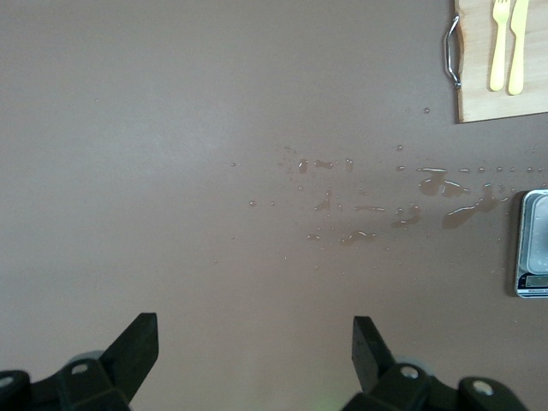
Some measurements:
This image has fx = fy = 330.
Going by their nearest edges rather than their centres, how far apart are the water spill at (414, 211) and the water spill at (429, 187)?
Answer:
Around 2.5 cm
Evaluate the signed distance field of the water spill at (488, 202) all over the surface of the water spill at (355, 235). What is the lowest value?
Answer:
Around 12.4 cm
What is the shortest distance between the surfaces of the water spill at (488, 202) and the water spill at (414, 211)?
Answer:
Around 4.2 cm
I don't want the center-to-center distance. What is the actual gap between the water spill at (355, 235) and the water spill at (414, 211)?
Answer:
Around 3.4 cm
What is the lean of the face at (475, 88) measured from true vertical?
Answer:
Around 86 deg
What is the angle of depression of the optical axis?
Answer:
Around 81 deg
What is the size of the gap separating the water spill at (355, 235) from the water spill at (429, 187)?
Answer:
Around 11.4 cm
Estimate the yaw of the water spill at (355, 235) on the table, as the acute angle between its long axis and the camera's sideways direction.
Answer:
Around 10 deg
